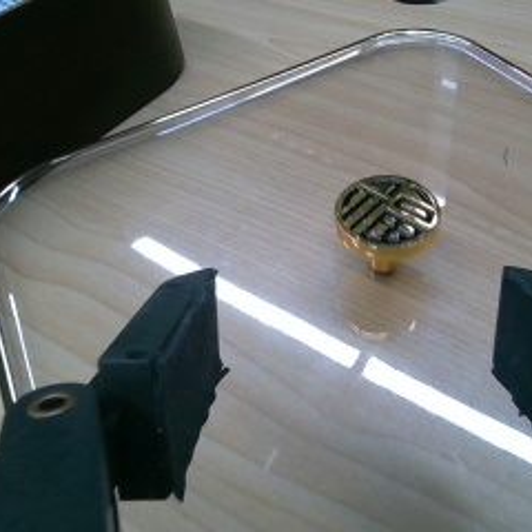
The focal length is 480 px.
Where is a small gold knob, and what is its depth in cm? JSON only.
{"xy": [386, 211], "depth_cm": 14.8}
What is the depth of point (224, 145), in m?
0.220
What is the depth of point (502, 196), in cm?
19.1
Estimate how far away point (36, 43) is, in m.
0.185
